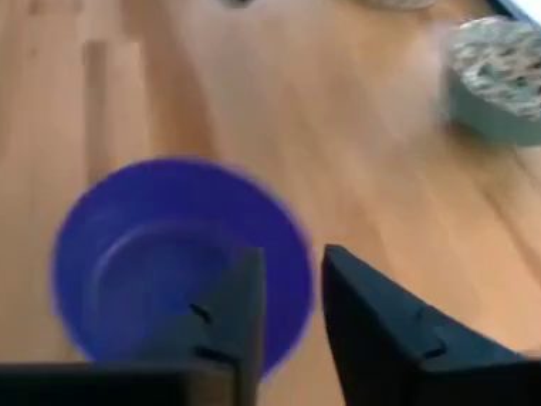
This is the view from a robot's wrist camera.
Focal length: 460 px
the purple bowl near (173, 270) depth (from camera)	25.5 centimeters
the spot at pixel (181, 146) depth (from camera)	31.6 centimeters
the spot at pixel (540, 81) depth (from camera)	37.6 centimeters
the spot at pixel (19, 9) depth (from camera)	37.5 centimeters
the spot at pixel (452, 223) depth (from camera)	32.0 centimeters
